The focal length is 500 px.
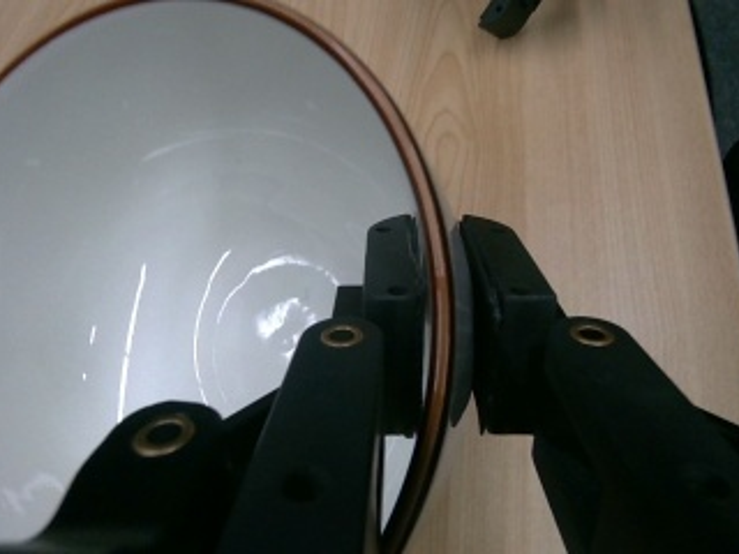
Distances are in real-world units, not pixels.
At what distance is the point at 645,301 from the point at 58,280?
0.211 m

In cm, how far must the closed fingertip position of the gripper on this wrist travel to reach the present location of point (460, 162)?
13.0

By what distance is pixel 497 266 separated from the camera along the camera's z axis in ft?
0.297

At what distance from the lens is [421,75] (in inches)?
9.73

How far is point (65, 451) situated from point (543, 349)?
0.165 metres

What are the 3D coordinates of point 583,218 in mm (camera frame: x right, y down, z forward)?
(90, -25, 204)

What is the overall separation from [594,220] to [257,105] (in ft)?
0.464

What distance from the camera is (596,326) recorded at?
7.6cm

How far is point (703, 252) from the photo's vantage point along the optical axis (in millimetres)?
190

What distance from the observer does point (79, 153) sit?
160mm

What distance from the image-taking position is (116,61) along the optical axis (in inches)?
5.45

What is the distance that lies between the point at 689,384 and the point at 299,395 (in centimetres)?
16.6

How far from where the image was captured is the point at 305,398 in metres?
0.065

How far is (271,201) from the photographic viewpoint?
16.7cm

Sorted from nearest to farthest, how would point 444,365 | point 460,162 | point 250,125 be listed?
point 444,365 → point 250,125 → point 460,162

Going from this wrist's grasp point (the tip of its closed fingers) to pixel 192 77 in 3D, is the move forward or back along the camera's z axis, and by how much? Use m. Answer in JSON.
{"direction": "forward", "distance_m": 0.033}

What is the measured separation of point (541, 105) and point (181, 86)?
161 millimetres

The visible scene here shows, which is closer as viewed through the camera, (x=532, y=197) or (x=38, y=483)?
(x=38, y=483)

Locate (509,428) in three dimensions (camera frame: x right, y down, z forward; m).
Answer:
(0.024, 0.026, 0.085)

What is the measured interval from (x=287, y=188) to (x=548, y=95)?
0.469ft

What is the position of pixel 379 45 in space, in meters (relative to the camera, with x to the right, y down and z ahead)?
(0.006, -0.120, 0.259)

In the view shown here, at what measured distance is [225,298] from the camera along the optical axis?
18.1cm

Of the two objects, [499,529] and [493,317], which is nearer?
[493,317]

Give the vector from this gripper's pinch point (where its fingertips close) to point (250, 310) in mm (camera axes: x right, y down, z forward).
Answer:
(-54, 16, 71)

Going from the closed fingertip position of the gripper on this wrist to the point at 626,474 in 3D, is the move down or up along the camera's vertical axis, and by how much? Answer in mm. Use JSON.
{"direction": "down", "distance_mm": 26}

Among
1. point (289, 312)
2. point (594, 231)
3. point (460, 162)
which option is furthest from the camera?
point (460, 162)

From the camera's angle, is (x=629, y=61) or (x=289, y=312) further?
(x=629, y=61)
